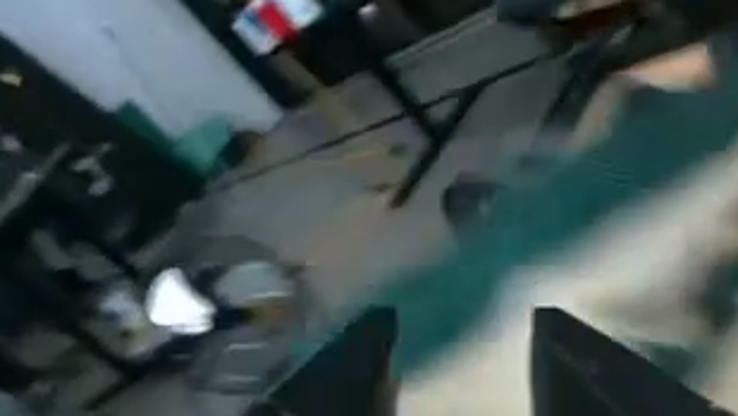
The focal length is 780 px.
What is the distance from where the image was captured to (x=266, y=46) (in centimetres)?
278.2

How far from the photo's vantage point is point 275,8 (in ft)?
8.666

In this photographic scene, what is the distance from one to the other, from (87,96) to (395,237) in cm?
246.1

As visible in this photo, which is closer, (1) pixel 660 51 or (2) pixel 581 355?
(2) pixel 581 355

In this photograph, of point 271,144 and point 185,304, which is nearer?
point 185,304

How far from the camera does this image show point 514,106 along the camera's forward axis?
2983 millimetres

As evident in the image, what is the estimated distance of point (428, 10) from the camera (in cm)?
426.6

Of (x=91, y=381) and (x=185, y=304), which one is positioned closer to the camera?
(x=185, y=304)

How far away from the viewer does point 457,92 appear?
350.4 centimetres

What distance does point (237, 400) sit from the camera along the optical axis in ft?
8.639

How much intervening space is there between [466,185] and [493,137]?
7.747ft

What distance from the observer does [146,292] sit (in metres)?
2.520

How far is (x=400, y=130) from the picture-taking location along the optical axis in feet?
12.144

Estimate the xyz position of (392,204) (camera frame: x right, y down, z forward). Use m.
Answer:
(0.097, -0.015, 3.103)

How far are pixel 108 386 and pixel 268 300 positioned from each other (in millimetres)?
1370

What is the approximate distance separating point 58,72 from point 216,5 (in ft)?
3.215

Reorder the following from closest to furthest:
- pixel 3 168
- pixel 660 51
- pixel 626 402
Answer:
1. pixel 626 402
2. pixel 660 51
3. pixel 3 168

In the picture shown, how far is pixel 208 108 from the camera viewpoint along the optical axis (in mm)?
4831

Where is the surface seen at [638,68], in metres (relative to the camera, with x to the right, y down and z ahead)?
(0.218, -0.113, 0.617)

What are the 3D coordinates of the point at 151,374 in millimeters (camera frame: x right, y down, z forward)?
(-933, 713, 3348)

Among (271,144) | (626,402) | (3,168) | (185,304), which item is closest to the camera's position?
(626,402)

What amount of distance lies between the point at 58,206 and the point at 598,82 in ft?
10.156

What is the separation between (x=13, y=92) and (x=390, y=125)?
1.790 meters
